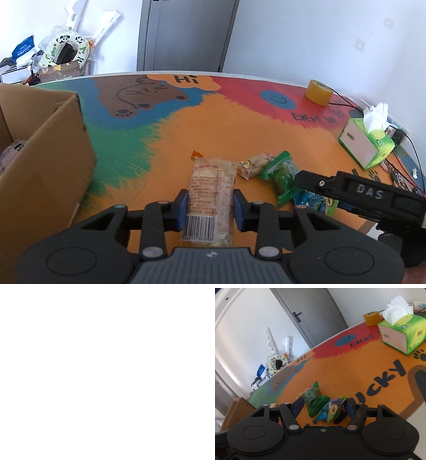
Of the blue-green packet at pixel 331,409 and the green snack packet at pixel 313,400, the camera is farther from the green snack packet.
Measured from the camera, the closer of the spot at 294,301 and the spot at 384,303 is the spot at 384,303.
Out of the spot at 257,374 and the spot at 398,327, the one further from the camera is the spot at 257,374.
